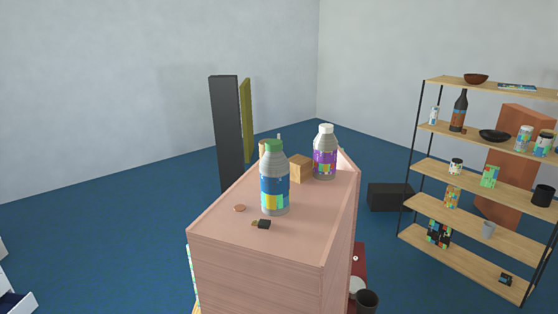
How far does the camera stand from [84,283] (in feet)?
7.11

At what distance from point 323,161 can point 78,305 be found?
2174 mm

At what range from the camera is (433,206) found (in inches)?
92.55

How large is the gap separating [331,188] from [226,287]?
280mm

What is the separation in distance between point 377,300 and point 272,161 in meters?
0.73

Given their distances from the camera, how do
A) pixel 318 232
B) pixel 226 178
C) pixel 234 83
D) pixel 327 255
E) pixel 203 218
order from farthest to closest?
pixel 226 178 > pixel 234 83 > pixel 203 218 > pixel 318 232 > pixel 327 255

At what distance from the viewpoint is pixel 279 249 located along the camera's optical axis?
0.48 meters

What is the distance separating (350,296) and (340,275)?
1.579 feet

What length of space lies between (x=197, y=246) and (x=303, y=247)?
0.19m

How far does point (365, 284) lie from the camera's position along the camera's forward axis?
1.11 metres

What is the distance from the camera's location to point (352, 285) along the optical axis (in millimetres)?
1104

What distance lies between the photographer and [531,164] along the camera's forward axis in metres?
2.28

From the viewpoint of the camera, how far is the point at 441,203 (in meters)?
2.39

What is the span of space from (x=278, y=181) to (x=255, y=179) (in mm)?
165

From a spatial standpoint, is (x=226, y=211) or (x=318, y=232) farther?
(x=226, y=211)

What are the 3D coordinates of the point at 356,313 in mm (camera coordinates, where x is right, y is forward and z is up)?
(257, 1012, -520)

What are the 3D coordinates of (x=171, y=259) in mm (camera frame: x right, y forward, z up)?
(-832, 2360, -793)

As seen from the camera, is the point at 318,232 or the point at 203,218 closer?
the point at 318,232

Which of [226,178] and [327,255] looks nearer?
[327,255]

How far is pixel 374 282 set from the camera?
6.939 ft

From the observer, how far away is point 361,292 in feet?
3.34

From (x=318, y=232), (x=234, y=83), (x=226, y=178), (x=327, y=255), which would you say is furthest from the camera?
(x=226, y=178)

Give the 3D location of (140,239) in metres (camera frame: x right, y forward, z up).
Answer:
(-1.174, 2.581, -0.699)
